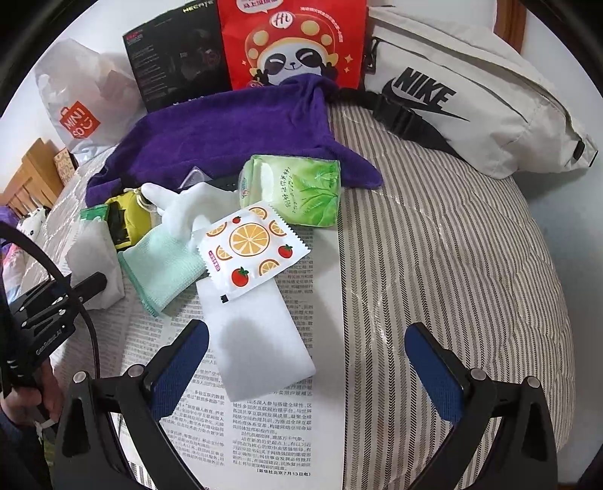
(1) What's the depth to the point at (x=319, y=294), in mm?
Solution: ~162 mm.
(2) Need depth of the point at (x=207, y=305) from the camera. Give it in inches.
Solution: ~5.0 in.
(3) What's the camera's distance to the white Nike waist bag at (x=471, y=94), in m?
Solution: ~0.172 m.
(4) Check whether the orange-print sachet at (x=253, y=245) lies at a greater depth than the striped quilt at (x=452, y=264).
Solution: No.
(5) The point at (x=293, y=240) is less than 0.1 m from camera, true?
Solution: No.
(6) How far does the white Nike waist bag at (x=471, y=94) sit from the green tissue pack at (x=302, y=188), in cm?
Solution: ~24.7 cm.
